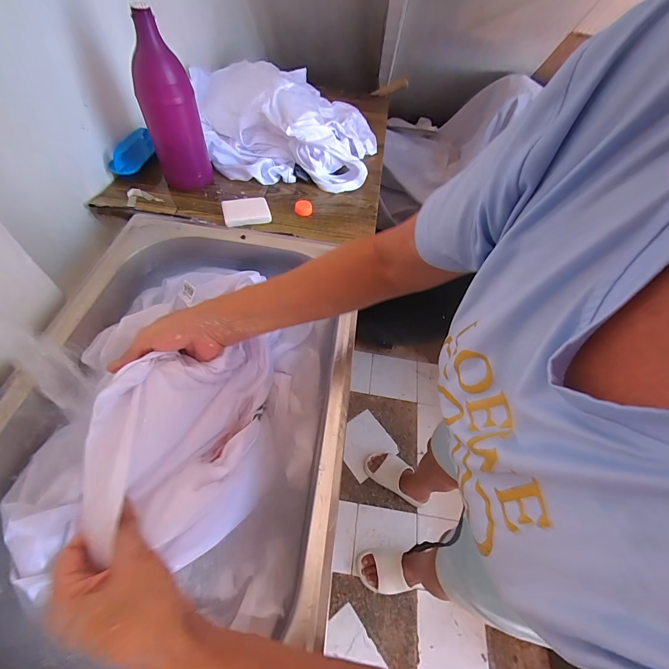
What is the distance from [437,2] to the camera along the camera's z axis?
3.122ft

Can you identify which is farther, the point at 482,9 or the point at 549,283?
the point at 482,9

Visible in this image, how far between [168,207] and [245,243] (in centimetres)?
16.2

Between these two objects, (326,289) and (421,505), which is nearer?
(326,289)

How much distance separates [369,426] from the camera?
4.129ft

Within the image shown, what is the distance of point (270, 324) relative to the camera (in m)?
0.385

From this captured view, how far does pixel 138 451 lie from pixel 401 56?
1.365m

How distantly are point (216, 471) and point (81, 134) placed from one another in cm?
62.1

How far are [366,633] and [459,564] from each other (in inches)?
25.96

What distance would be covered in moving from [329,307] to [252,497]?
0.233m

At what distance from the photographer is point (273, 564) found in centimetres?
36.4

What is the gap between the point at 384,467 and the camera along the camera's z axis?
112.9 cm

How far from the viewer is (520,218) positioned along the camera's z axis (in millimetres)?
200

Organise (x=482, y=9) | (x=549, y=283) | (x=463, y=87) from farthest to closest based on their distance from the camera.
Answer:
1. (x=463, y=87)
2. (x=482, y=9)
3. (x=549, y=283)

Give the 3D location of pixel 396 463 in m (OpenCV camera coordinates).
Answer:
(0.217, 0.451, 1.139)

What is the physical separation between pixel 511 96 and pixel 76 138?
1232 mm

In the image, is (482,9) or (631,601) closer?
(631,601)

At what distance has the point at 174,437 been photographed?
33.3cm

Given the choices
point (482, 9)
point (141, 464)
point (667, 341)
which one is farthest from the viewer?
point (482, 9)

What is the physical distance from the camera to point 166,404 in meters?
0.335

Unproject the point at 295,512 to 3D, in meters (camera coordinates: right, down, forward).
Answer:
(-0.049, 0.223, 0.408)

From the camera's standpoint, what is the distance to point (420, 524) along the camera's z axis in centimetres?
110.4

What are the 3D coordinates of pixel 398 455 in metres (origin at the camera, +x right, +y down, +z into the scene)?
(0.233, 0.441, 1.191)
